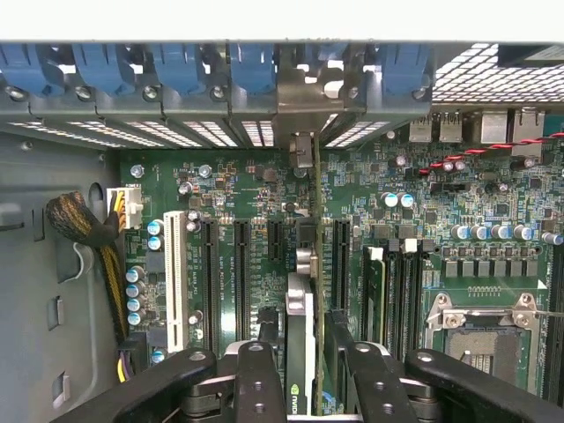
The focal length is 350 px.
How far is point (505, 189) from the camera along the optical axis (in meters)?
0.209

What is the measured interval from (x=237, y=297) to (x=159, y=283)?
0.050 metres

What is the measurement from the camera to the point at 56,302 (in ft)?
0.532

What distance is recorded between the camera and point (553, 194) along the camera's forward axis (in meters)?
0.219

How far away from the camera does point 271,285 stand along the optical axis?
0.221 m

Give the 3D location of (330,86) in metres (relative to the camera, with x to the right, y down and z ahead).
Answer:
(0.015, -0.039, 0.104)

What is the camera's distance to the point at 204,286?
8.61 inches

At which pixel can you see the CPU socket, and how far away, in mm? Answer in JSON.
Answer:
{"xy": [480, 330], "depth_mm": 224}

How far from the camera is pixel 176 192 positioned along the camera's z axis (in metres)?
0.215

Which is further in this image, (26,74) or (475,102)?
(475,102)

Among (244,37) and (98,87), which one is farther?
(98,87)

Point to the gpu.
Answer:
[300, 352]

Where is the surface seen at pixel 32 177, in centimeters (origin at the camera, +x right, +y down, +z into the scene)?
(-10.5, -1.6, 14.5)

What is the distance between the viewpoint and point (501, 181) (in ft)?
0.715

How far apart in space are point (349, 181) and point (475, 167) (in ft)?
0.263

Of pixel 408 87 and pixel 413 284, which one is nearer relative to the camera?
pixel 408 87

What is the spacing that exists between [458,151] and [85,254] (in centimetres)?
21.9

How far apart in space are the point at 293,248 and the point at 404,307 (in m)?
0.082

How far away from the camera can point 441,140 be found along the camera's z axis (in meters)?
0.200
